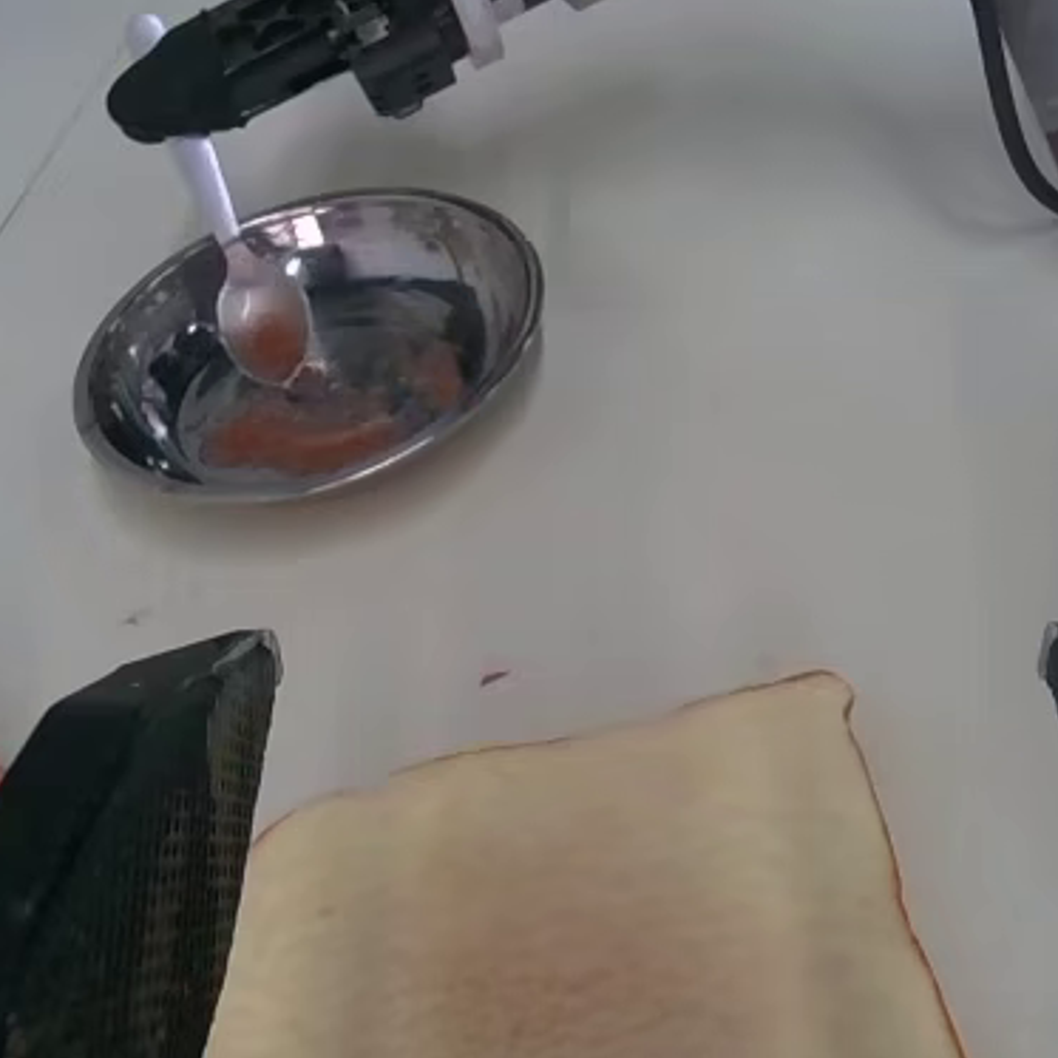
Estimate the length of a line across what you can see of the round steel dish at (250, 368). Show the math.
Physical size ≈ 13.6 cm
Endpoints: (81, 429), (538, 266)
Apparent size = √((538 - 81)² + (429 - 266)²) = 485 px
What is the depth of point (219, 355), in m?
0.351
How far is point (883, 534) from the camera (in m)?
0.267
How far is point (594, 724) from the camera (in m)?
0.245
